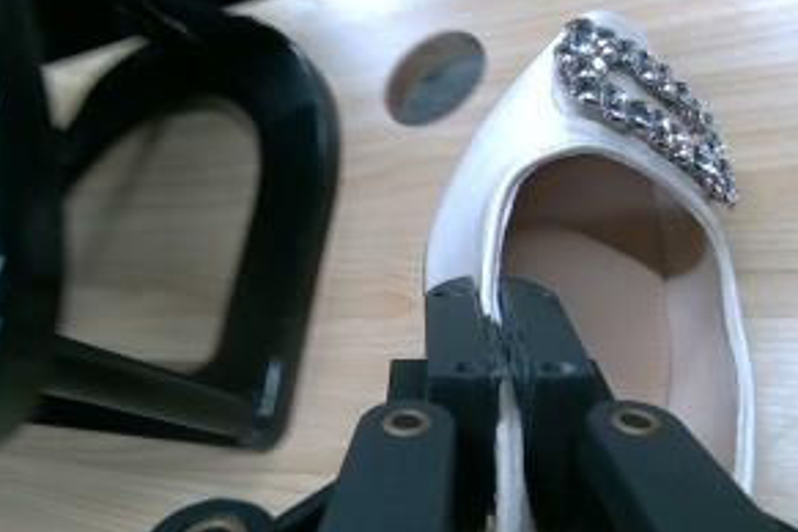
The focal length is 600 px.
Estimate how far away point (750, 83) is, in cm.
19.3
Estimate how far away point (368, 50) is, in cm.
29.0
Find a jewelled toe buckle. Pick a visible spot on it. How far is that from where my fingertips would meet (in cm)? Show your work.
Where the fingertips would meet: at (484, 330), depth ≈ 11.2 cm
Jewelled toe buckle: at (675, 124), depth ≈ 15.6 cm
Ahead = object depth - fingertip depth = 15.6 - 11.2 = 4.4 cm
Right of the fingertips ≈ 5.4 cm
Down from the fingertips ≈ -5.1 cm
Distance = sqrt(ahead^2 + right^2 + down^2) = sqrt(4.4^2 + 5.4^2 + (-5.1)^2) = 8.6 cm
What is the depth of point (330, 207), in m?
0.258
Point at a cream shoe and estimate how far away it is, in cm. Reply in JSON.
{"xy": [590, 179], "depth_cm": 16.7}
